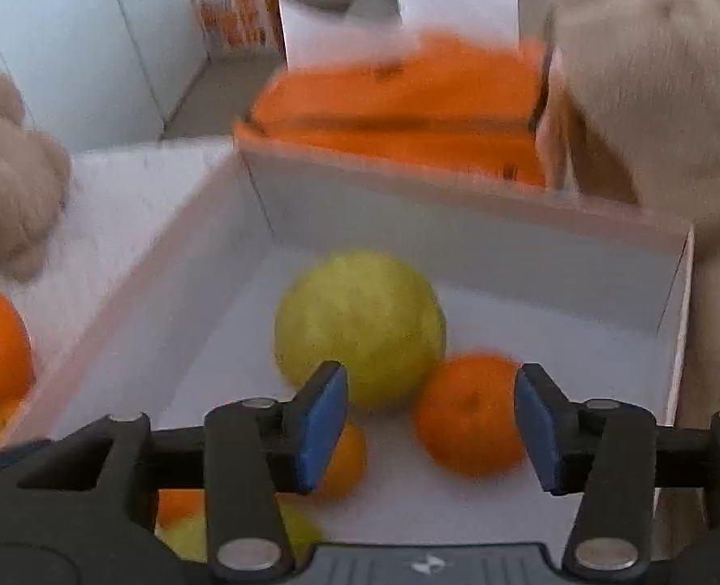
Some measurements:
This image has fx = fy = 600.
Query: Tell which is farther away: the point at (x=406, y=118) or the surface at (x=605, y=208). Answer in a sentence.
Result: The point at (x=406, y=118) lies farther out.
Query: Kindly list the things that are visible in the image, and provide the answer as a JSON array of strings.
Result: ["open box with a white interior", "large yellow-green round fruit", "orange round fruits", "partly hidden yellow-green object", "black gripper with blue finger pads", "bright orange object with a dark line across it", "beige plush-looking items", "white surface", "white sheets", "pale panels in the background"]
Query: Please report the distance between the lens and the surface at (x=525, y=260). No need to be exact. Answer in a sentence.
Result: It's roughly 23 cm from the lens.
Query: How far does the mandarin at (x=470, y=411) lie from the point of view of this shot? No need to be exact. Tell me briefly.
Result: Somewhere near 19 cm.
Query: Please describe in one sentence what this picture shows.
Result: A dark gripper with two blue-padded fingers is positioned over an open, white-lined box containing yellow-green and orange round fruits, with a bright orange object and beige plush-looking items nearby.
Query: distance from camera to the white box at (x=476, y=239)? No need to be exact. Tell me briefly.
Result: Maybe 23 cm.
